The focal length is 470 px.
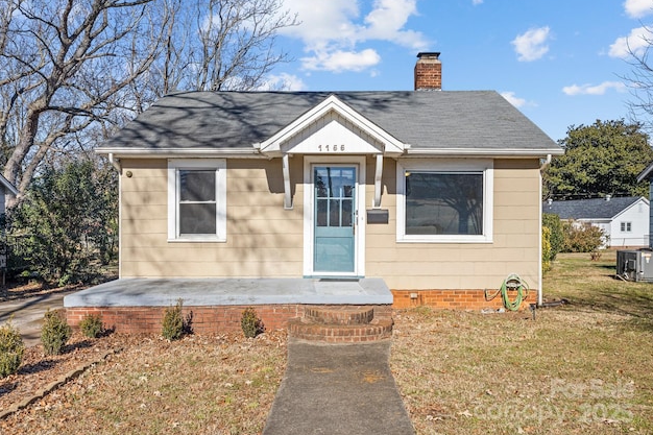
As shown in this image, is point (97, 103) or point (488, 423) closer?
point (488, 423)

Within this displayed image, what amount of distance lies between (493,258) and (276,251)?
3.90m

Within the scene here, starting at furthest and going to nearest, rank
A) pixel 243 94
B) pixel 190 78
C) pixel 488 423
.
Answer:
pixel 190 78
pixel 243 94
pixel 488 423

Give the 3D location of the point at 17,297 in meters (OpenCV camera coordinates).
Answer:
(-7.36, 1.91, 11.07)

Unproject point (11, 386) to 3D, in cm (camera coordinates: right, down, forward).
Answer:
(-324, 174, 479)

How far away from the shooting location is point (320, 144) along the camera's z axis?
7781mm

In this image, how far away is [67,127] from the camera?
19.0 metres

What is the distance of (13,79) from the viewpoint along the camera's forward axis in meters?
15.3

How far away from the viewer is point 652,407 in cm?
421

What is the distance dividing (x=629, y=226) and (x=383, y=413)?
4055cm

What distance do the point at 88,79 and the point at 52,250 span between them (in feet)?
32.2

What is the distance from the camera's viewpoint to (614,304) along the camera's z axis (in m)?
9.48

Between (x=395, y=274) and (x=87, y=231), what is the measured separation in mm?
8658

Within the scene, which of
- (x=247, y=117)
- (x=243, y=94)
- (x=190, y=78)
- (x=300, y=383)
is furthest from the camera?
(x=190, y=78)

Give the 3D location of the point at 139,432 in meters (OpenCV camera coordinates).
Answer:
(-1.48, 1.69, 3.67)

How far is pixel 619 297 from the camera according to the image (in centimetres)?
1034

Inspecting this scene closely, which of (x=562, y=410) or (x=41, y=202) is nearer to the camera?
(x=562, y=410)

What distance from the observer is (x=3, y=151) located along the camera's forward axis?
27.0 m

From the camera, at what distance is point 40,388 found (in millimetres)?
4608

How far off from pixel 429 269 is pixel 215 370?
4.51m

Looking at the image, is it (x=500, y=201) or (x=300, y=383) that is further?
(x=500, y=201)

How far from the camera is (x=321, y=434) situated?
3.60 m

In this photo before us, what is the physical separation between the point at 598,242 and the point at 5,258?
103 ft
